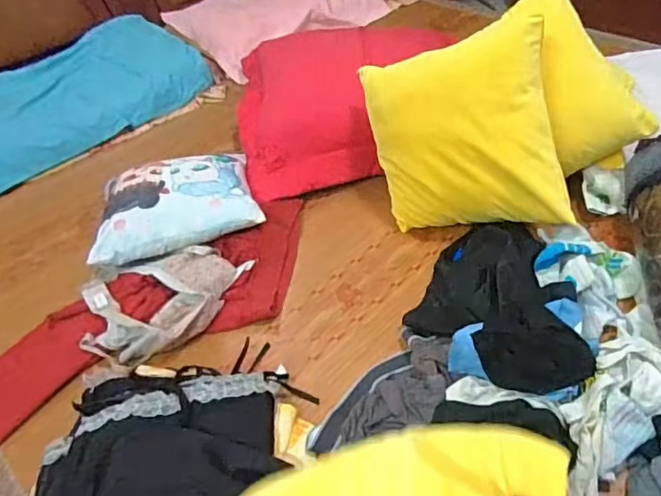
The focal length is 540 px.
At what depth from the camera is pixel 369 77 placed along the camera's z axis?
97.9 cm

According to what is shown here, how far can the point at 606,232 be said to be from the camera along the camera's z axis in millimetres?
945

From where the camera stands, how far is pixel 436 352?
2.601 feet

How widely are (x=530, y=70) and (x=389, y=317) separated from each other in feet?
1.527

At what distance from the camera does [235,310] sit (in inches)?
36.90

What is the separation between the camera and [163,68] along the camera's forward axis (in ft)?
4.825

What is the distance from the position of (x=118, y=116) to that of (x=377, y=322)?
902 mm

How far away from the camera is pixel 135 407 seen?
75.0 cm

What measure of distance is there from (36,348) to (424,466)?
721mm

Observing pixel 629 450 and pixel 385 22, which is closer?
pixel 629 450

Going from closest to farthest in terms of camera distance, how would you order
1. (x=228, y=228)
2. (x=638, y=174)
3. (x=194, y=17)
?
(x=638, y=174)
(x=228, y=228)
(x=194, y=17)

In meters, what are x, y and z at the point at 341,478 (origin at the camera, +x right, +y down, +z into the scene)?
(0.012, 0.201, 0.486)

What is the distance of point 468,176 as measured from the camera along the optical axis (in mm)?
892

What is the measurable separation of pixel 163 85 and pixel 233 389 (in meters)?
0.964

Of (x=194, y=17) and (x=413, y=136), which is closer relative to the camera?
(x=413, y=136)

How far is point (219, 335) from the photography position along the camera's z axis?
918 mm

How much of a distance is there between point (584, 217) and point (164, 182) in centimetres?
79.4

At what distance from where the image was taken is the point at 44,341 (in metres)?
0.937

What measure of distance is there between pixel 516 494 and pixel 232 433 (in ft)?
1.327

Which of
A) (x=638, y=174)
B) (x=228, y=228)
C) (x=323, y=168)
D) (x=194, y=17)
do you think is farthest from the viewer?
(x=194, y=17)

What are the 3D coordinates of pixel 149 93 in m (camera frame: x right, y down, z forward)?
(-0.453, -0.398, 1.437)

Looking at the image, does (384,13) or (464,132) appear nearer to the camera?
(464,132)

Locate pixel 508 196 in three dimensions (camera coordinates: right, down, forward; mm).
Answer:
(303, -87, 880)
